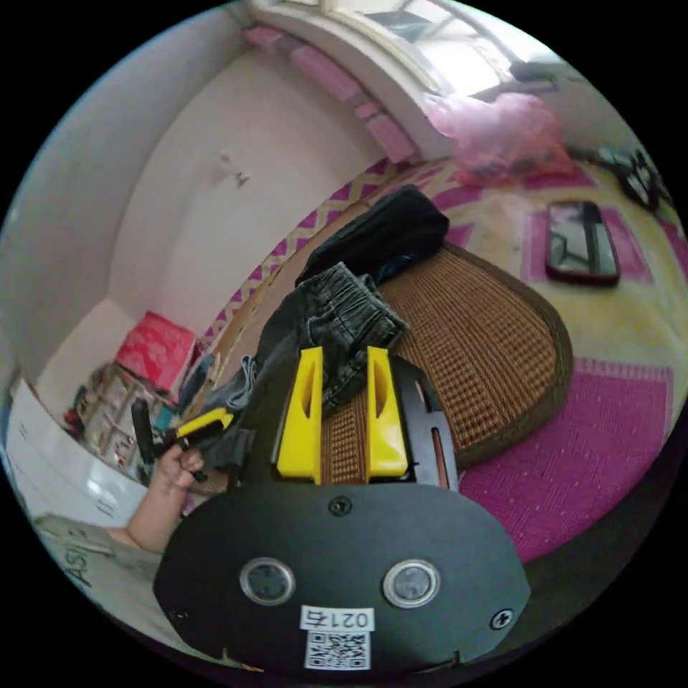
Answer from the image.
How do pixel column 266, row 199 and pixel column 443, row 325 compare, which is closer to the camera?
pixel column 443, row 325
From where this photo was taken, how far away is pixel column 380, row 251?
~41 cm
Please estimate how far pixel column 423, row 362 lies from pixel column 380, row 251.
~27 cm
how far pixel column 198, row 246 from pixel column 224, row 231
~45 cm
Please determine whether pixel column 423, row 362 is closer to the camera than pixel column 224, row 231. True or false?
true
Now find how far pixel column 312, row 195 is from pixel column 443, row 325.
~231 cm
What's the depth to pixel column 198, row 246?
~198 cm
